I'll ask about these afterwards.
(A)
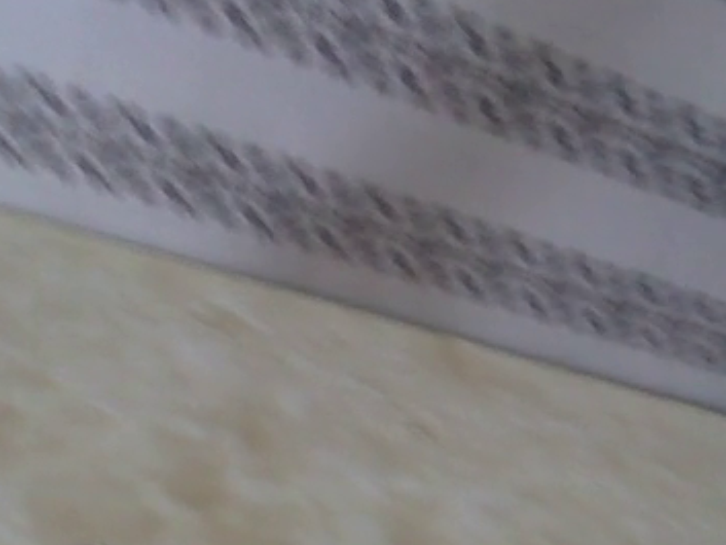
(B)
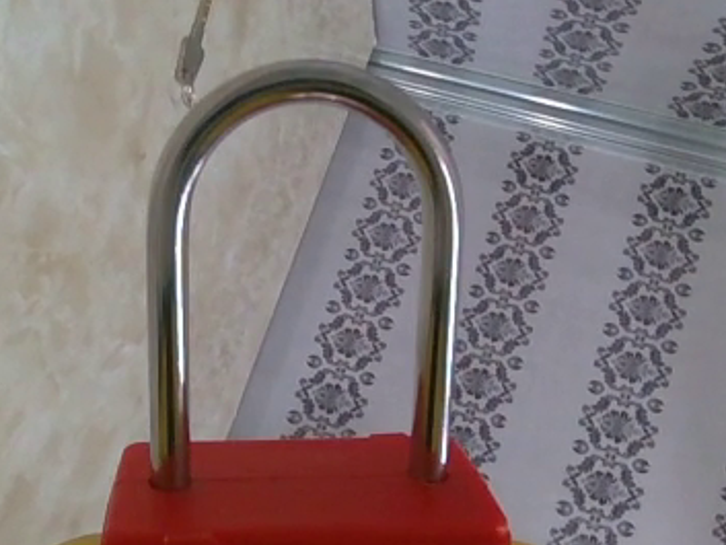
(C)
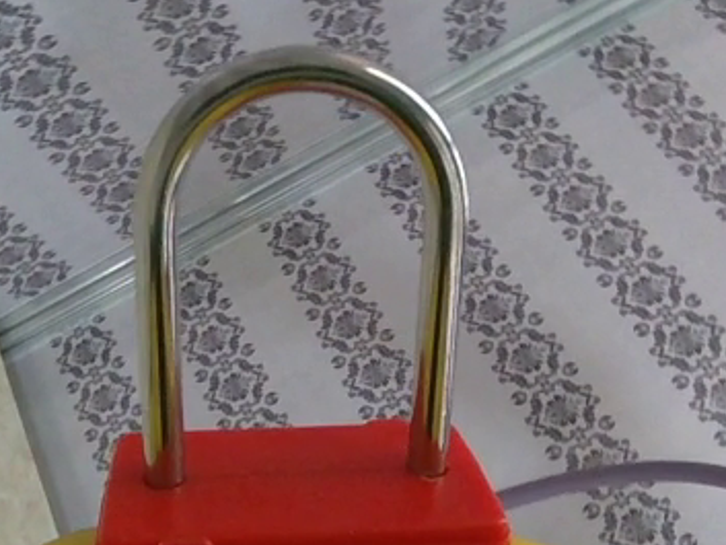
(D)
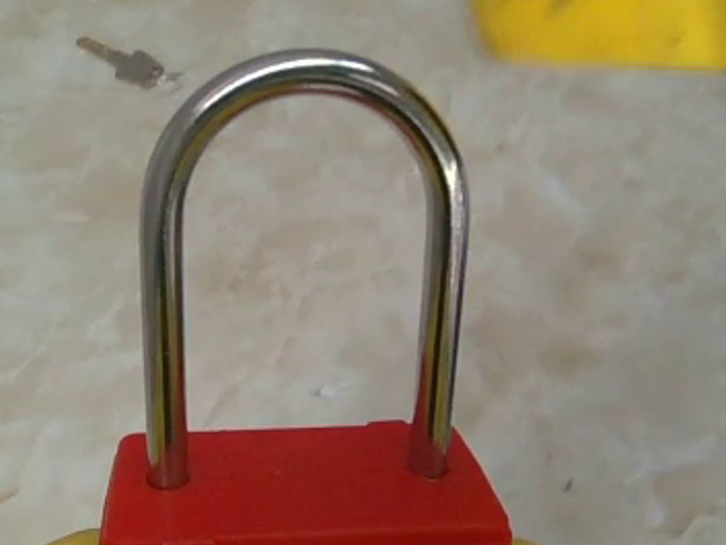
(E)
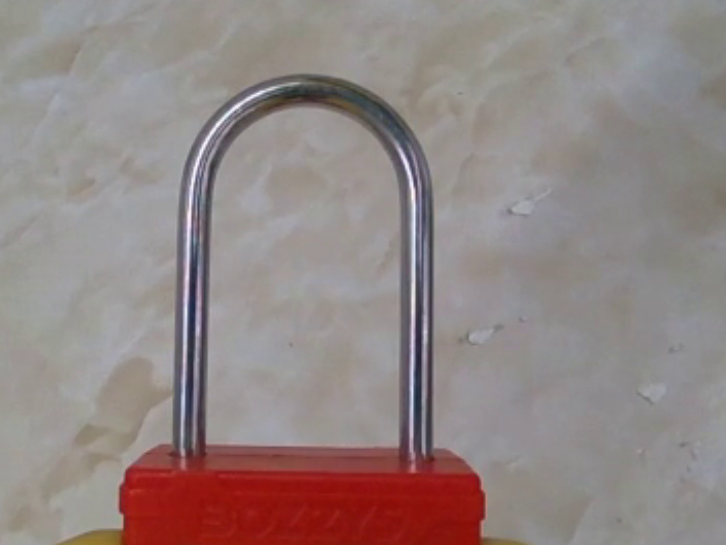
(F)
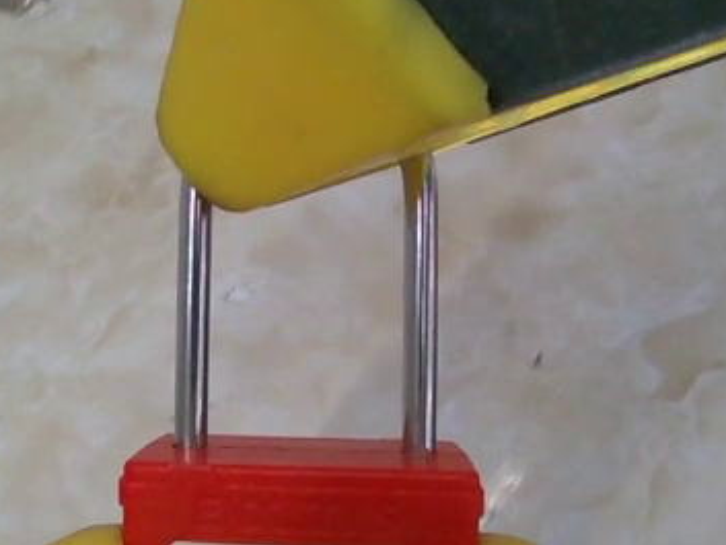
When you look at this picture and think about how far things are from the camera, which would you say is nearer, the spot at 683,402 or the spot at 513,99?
the spot at 513,99

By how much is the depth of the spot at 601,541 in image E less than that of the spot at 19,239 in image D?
13.1 cm

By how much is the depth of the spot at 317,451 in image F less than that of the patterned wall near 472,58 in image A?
44.3 cm

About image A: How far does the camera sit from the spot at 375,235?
around 61.0 cm

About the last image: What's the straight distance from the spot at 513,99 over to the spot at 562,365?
around 24.7 cm

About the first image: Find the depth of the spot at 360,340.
around 61.2 cm

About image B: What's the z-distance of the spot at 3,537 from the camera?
around 36.5 cm

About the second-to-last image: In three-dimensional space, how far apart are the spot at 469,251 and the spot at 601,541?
around 10.4 cm

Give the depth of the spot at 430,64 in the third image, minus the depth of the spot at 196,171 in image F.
78.8 cm

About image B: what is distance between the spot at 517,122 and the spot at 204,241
around 46.8 cm

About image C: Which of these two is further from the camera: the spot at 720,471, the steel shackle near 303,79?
the spot at 720,471

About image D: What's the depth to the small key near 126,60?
around 44.3 cm

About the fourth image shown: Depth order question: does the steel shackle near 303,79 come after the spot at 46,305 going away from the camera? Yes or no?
no

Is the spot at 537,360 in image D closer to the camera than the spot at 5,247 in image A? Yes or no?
yes

